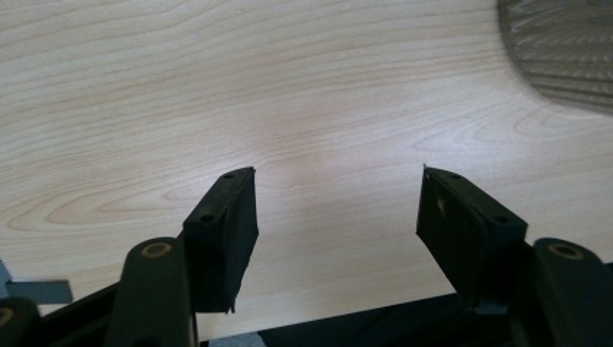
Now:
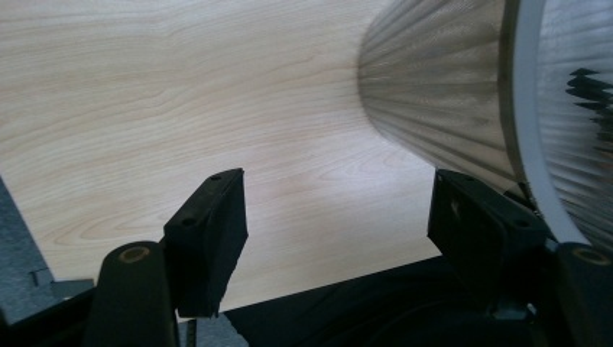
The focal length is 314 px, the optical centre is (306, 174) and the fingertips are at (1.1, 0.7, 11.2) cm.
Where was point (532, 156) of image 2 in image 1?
out of view
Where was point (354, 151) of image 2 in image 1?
[473, 106]
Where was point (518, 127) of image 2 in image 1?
out of view
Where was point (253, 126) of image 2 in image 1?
[317, 56]
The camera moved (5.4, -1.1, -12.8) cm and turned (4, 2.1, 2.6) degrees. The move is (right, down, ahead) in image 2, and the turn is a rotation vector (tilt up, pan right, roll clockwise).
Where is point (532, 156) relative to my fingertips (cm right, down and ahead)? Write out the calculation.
Match in image 1: out of view, so can't triangulate
Depth by eye ≈ 9.9 cm
Right of the camera = (x - centre x) × depth / focal length = (532 - 306) × 9.9 / 314 = 7.1 cm
Down from the camera = (y - centre y) × depth / focal length = (156 - 174) × 9.9 / 314 = -0.6 cm
Offset = (right, down, depth) - fingertips = (7.1, -0.6, 9.9) - (1.1, 0.7, 11.2) = (6.0, -1.3, -1.3) cm
Between the fingers? no
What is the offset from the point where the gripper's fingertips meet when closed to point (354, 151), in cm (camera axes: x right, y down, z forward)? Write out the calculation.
Match in image 1: (473, 106)
Lens distortion: small
Without the rotation = (473, 106) rotated by (-4, -2.1, -2.6) degrees = (454, 123)
Disparity in x = 454 - 354 = 100 px
Pixels from centre = 454 - 306 = 148 px
Depth = (focal length × move right - pixels from centre × move ahead) / disparity = (314 × 5.4 - 148 × (-12.8)) / 100 = (1695.6 - (-1894.4)) / 100 = 3590 / 100 = 35.9 cm
Right of the camera = (x - centre x) × depth / focal length = (354 - 306) × 35.9 / 314 = 5.5 cm
Down from the camera = (y - centre y) × depth / focal length = (151 - 174) × 35.9 / 314 = -2.6 cm
Offset = (right, down, depth) - fingertips = (5.5, -2.6, 35.9) - (1.1, 0.7, 11.2) = (4.4, -3.3, 24.7) cm
Between the fingers? no
